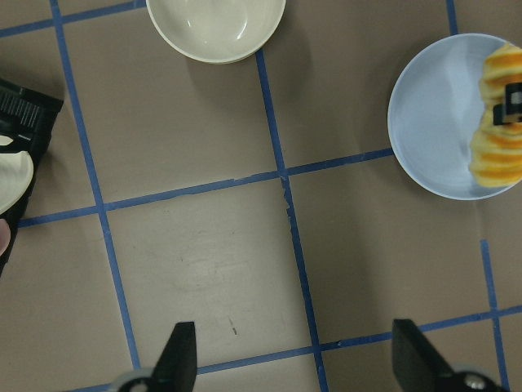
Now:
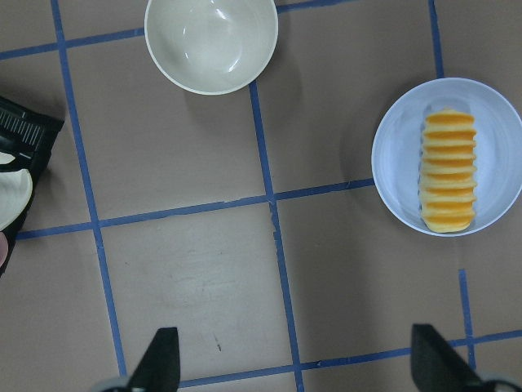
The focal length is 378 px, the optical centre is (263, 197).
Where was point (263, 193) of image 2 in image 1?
[275, 169]
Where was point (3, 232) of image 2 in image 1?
[4, 218]
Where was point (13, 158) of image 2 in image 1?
[11, 140]
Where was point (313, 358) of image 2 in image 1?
[333, 339]
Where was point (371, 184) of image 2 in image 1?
[389, 154]
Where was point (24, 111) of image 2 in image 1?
[21, 90]
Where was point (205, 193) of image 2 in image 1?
[213, 170]
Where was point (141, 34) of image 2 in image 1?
[141, 6]
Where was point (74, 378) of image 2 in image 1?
[85, 369]
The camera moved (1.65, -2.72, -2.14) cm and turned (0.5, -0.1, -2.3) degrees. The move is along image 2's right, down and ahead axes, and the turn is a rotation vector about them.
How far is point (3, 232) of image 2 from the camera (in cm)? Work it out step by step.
Same point in image 1: (4, 218)
Lens distortion: small
Corrected for the turn = (4, 218) rotated by (-0.5, 0.1, 2.3) degrees = (4, 211)
Shift in y = 211 - 232 = -21 px
Pixels from centre = 211 - 197 = 14 px
Depth = (focal length · move down - pixels from centre · move ahead) / shift = (378 · (-2.72) - 14 · (-2.14)) / (-21) = (-1028.16 - (-29.96)) / (-21) = -998.2 / (-21) = 47.5 cm
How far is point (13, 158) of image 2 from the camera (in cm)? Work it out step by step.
Same point in image 1: (11, 140)
Lens distortion: small
Corrected for the turn = (11, 140) rotated by (-0.5, 0.1, 2.3) degrees = (15, 133)
Shift in y = 133 - 158 = -25 px
Pixels from centre = 133 - 197 = -64 px
Depth = (focal length · move down - pixels from centre · move ahead) / shift = (378 · (-2.72) - (-64) · (-2.14)) / (-25) = (-1028.16 - 136.96) / (-25) = -1165.12 / (-25) = 46.6 cm
